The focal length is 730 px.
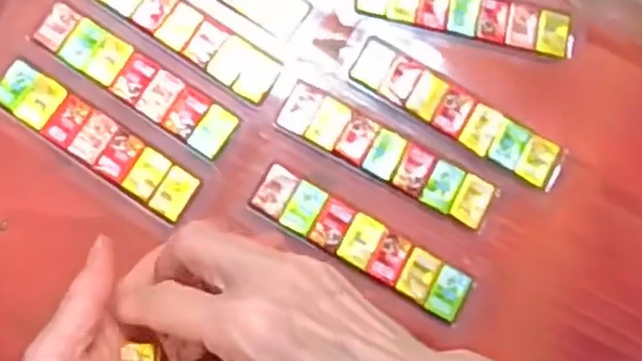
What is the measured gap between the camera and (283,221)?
1.253 ft

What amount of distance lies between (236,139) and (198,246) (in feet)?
0.346

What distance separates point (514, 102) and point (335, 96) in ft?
0.333

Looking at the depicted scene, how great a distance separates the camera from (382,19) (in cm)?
40.6

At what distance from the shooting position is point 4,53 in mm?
373

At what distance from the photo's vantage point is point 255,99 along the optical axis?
0.389 meters

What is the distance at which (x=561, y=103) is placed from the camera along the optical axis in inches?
16.59

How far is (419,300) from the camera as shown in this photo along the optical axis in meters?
0.387

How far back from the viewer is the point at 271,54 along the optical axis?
1.294ft

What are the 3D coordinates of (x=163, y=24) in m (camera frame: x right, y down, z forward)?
(-0.086, -0.085, 0.387)

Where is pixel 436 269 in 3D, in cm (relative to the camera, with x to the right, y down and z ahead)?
(5.8, 4.5, 39.1)

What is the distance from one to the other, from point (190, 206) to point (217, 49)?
3.41 inches

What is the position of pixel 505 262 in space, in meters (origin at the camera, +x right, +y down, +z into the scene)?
(0.095, 0.042, 0.401)

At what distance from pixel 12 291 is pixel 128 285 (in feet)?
0.266

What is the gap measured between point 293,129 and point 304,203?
0.131ft

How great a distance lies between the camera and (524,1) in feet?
1.372

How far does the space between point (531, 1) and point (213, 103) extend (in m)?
0.188

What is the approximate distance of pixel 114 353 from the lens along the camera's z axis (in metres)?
0.310
